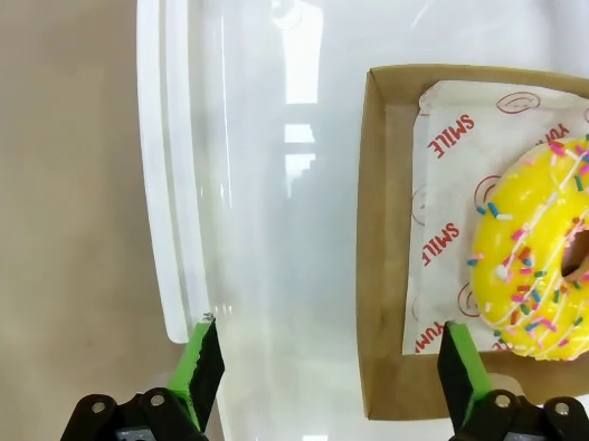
Between the surface at (387, 418) and the surface at (504, 77), the one that comes first in depth is the surface at (504, 77).
From the lens, the surface at (215, 345) is about 0.14 m away.
The depth at the surface at (585, 391) is 0.14 m.
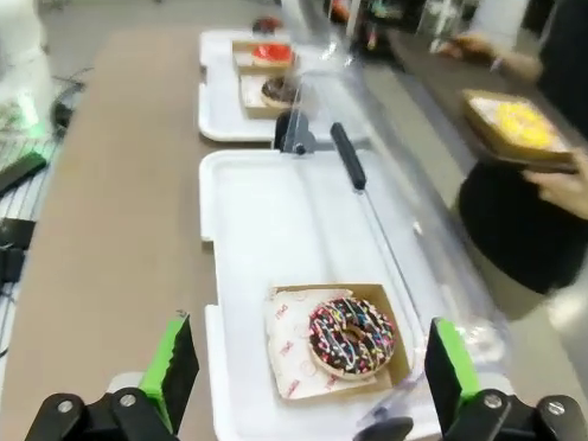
Between the surface at (117, 12) and the surface at (216, 98), the one that comes first in depth is the surface at (216, 98).
From the lens, the surface at (452, 49) is about 0.74 m away.
The depth at the surface at (564, 308) is 1.67 m.
